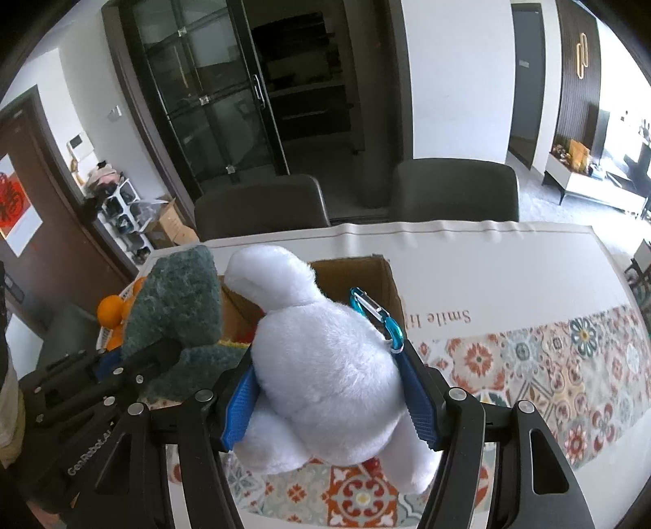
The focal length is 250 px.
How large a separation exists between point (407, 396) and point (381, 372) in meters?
0.017

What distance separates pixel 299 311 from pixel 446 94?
4.366ft

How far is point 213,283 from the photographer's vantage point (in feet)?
0.458

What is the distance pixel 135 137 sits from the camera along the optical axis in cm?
103.7

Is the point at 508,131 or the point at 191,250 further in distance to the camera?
the point at 508,131

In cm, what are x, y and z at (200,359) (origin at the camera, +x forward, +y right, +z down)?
(15.2, -8.9, 5.5)

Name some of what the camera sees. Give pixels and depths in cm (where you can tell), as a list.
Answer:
- patterned tablecloth (549, 366)
- box (387, 281): 29.0 cm
- blue carabiner (379, 318)
- green plush (175, 301): 12.9 cm
- white plush toy (326, 366): 8.7 cm

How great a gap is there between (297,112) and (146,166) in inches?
79.69

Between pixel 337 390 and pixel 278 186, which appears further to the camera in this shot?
pixel 278 186

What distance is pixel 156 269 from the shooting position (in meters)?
0.134

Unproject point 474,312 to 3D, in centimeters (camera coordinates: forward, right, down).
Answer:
(38.3, 25.3, 5.6)

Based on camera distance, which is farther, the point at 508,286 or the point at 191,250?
the point at 508,286

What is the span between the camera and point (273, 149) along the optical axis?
129.2 centimetres

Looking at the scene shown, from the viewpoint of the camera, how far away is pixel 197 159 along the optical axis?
4.394 ft

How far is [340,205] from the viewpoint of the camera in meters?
1.830

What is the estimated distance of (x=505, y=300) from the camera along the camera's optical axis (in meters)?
0.383

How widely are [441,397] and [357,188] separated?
176.9 centimetres

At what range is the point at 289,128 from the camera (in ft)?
8.862
